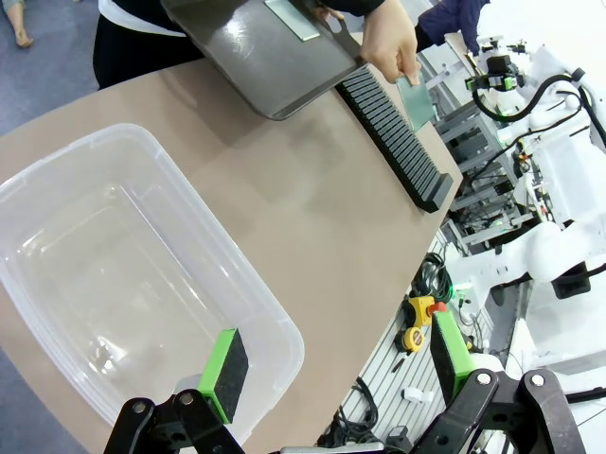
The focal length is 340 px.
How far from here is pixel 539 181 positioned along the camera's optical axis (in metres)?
2.26

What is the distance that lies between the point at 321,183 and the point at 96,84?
135.0 centimetres

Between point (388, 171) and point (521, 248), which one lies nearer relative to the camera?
point (388, 171)

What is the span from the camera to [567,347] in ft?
8.64

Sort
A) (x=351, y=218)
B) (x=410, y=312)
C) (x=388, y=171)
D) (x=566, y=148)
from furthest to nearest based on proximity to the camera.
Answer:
1. (x=566, y=148)
2. (x=410, y=312)
3. (x=388, y=171)
4. (x=351, y=218)

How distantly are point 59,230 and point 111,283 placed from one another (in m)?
0.09

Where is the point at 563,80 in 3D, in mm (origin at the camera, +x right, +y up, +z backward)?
(652, 379, -619)

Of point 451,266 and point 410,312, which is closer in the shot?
point 410,312

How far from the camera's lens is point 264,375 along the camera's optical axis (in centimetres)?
38.5

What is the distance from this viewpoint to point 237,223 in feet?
1.61

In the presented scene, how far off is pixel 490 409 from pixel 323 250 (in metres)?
0.49

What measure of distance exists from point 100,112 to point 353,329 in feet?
1.71

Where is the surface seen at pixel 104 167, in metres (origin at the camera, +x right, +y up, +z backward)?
(-0.232, 0.075, -0.352)

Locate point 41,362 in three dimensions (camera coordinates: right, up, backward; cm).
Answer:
(-28.1, -14.0, -27.3)

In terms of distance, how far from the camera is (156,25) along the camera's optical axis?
0.47 metres

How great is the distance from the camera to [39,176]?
256 mm

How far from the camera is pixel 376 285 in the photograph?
2.080 feet

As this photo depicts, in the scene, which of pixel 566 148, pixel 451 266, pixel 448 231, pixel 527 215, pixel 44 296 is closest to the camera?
pixel 44 296

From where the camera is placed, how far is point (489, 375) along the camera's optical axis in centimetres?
9.1

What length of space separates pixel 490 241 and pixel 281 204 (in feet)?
10.30

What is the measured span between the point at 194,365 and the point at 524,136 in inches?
114.38

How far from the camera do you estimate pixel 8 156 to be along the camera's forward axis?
0.30 metres

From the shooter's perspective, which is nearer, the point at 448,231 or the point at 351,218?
the point at 351,218
